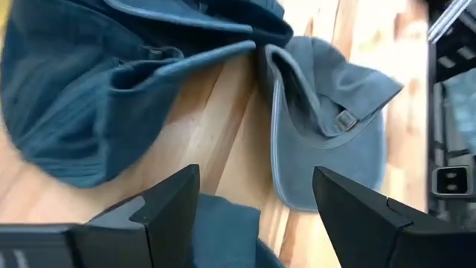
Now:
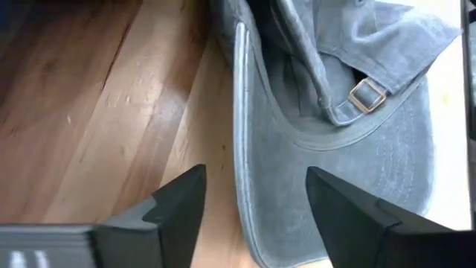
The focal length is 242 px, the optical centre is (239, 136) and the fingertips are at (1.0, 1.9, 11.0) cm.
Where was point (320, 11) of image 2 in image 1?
[318, 71]
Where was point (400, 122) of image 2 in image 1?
[365, 137]
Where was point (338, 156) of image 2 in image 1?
[329, 156]
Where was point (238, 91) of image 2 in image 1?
[273, 117]
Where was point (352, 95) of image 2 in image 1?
[336, 120]
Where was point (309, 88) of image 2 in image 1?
[310, 115]
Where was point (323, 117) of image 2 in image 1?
[319, 131]
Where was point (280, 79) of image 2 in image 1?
[293, 109]
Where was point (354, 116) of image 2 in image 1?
[337, 132]
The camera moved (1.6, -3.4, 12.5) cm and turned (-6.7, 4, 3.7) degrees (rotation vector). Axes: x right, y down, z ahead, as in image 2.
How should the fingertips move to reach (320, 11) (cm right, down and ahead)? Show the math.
Match in image 1: (318, 71)
Lens distortion: small, but the parallax is too slight for a reliable depth
Depth by eye ≈ 18.2 cm
Right of the camera = (x - centre x) · depth / focal length = (320 - 239) · 18.2 / 242 = 6.1 cm
Down from the camera = (y - centre y) · depth / focal length = (11 - 136) · 18.2 / 242 = -9.4 cm
From the fingertips = (right, down, depth) - fingertips = (6.1, -9.4, 18.2) - (1.0, 1.9, 11.0) = (5.1, -11.3, 7.2) cm
Would closing now pinch that exact spot? no
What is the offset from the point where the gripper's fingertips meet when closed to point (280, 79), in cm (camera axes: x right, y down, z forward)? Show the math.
Match in image 1: (293, 109)
Lens distortion: small
With the camera's turn undone = (293, 109) rotated by (6.7, -4, -3.7) degrees = (274, 77)
Parallax in x = 274 - 280 = -6 px, too small to triangulate
Depth by eye ≈ 16.3 cm
Right of the camera = (x - centre x) · depth / focal length = (280 - 239) · 16.3 / 242 = 2.8 cm
Down from the camera = (y - centre y) · depth / focal length = (79 - 136) · 16.3 / 242 = -3.8 cm
From the fingertips = (right, down, depth) - fingertips = (2.8, -3.8, 16.3) - (1.0, 1.9, 11.0) = (1.8, -5.7, 5.3) cm
Would closing now pinch that exact spot? no
